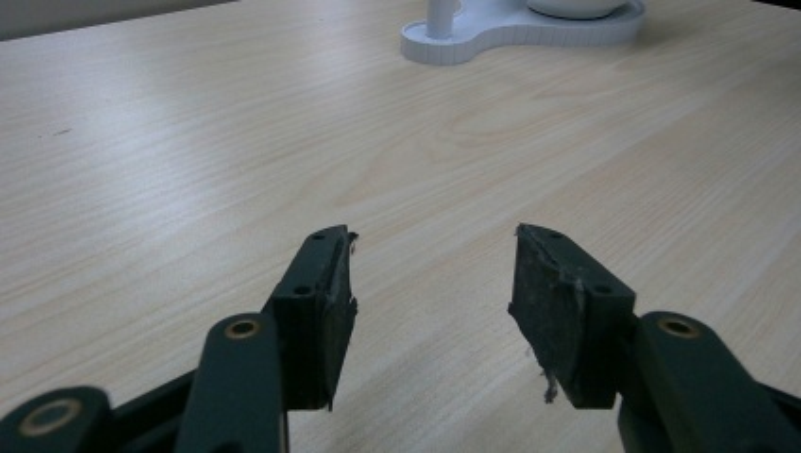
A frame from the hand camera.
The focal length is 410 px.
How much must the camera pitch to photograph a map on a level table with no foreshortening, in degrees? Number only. 47
